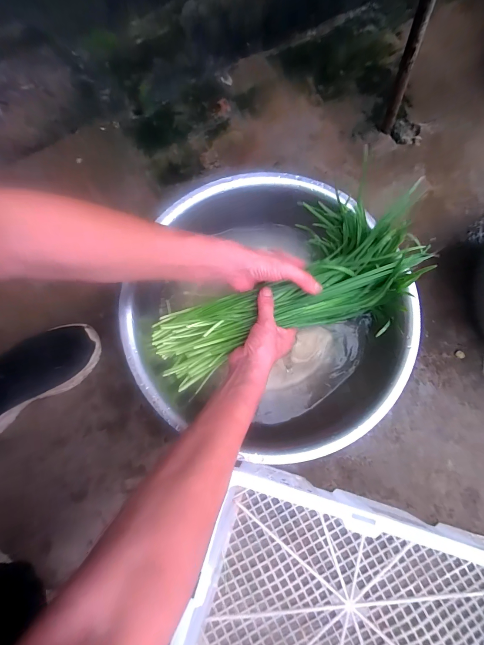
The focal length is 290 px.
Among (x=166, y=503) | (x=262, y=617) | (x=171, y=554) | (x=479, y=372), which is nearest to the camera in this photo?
(x=171, y=554)

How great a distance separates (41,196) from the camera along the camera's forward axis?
238mm

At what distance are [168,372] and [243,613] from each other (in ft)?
1.21

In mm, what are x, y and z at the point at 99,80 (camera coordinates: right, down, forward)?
(-261, -443, 523)

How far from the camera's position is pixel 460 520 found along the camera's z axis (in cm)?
42.8

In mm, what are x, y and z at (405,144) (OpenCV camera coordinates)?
(335, -365, 584)

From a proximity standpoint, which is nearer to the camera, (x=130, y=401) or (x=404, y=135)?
(x=130, y=401)

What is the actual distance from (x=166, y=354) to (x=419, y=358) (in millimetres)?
429

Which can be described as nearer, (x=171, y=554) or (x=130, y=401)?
(x=171, y=554)

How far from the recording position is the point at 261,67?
2.056 ft

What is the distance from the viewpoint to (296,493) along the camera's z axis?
1.000ft

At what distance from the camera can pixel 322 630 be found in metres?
0.41

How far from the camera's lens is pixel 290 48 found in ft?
2.07

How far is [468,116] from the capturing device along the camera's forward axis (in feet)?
2.00

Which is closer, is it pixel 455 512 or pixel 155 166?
pixel 455 512

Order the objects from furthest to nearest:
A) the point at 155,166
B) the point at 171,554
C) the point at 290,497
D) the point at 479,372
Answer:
the point at 155,166
the point at 479,372
the point at 290,497
the point at 171,554

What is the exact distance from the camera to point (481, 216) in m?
0.55

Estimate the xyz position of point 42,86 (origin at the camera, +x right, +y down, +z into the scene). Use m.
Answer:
(-0.349, -0.412, 0.497)

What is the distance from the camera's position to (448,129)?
60.0 centimetres

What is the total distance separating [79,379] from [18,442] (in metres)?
0.15

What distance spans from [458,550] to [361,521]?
100 mm

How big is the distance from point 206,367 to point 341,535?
331 mm

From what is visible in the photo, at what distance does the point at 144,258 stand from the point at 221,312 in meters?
0.15
